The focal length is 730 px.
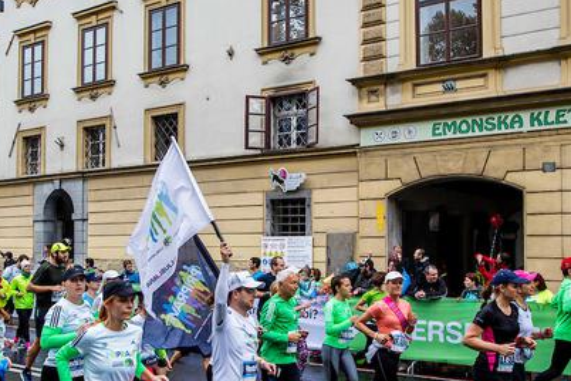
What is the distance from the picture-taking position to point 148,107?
876 inches

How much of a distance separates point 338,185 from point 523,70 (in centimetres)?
498

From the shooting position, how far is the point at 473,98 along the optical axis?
50.8 ft

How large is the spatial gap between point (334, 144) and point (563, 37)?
5656 millimetres

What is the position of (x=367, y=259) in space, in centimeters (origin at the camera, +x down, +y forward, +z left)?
(151, 1596, -178)

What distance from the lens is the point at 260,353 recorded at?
24.4 feet

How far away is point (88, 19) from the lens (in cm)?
2412

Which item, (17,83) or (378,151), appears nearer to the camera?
(378,151)

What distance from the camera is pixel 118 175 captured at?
74.5 ft

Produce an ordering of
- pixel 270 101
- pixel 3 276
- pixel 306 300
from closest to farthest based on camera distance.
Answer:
pixel 306 300 < pixel 3 276 < pixel 270 101

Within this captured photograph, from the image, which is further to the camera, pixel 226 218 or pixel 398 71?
pixel 226 218

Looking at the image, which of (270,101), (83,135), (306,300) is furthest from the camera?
(83,135)

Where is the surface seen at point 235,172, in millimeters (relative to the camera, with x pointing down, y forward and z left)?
(-480, 19937, 1387)

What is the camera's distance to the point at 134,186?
877 inches

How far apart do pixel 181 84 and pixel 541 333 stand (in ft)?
54.1

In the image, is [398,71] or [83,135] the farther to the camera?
[83,135]

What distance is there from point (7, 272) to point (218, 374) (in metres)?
11.5

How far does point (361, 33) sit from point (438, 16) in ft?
6.27

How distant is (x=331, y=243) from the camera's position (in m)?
17.7

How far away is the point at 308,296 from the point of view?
13.5 m

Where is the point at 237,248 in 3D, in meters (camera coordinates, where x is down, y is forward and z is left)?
(1.58, 19.84, 1.31)

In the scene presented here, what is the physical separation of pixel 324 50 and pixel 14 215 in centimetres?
1392

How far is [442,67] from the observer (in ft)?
52.7
